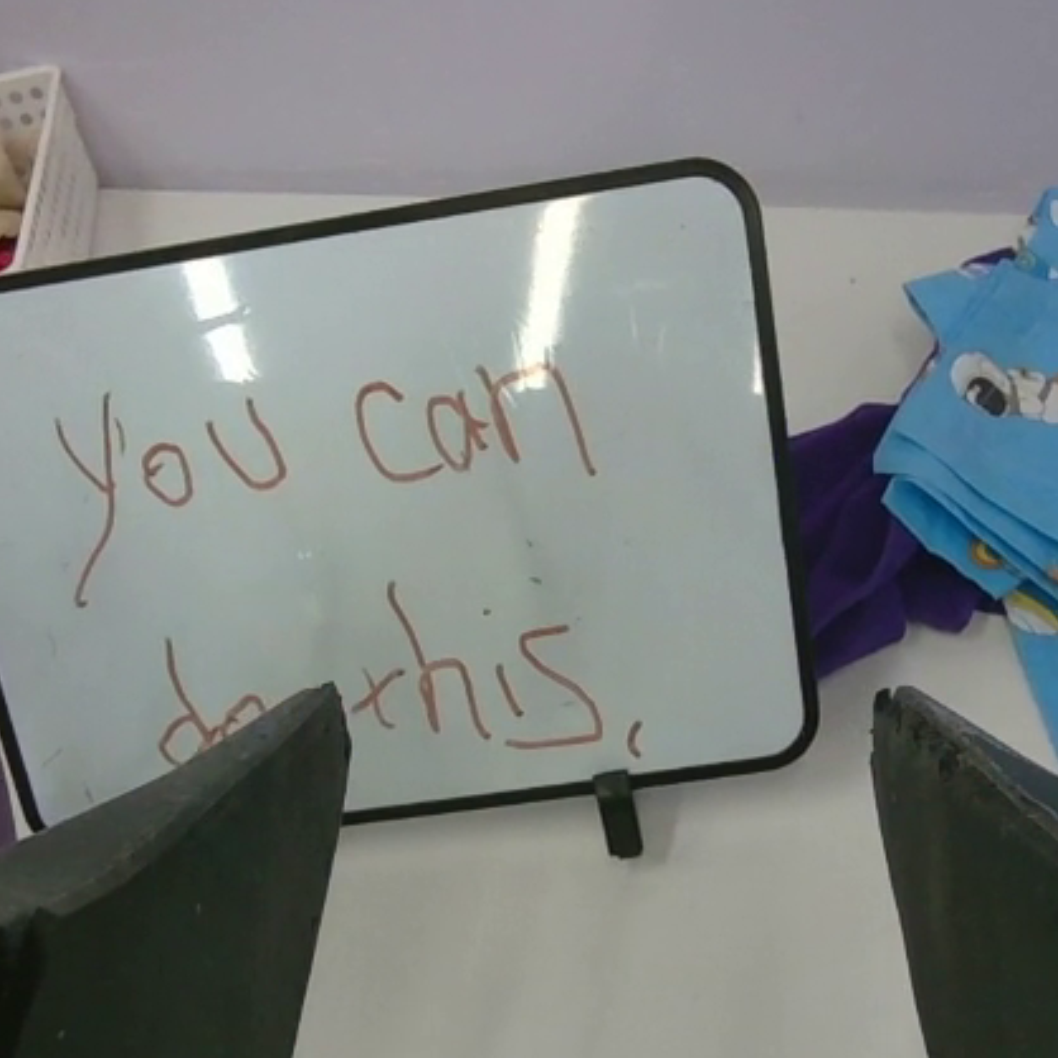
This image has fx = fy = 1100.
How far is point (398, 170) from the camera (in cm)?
76.7
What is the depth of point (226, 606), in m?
0.39
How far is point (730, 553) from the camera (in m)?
0.38
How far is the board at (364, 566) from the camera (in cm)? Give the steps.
Actual size: about 20.8 cm
Opposite edges: (316, 224), (400, 813)
Size in pixels = sqrt((400 - 316)^2 + (813 - 224)^2) = 595 px
Distance from the camera = focal length * actual size / size in pixels = 1100 * 20.8 / 595 = 38.5 cm
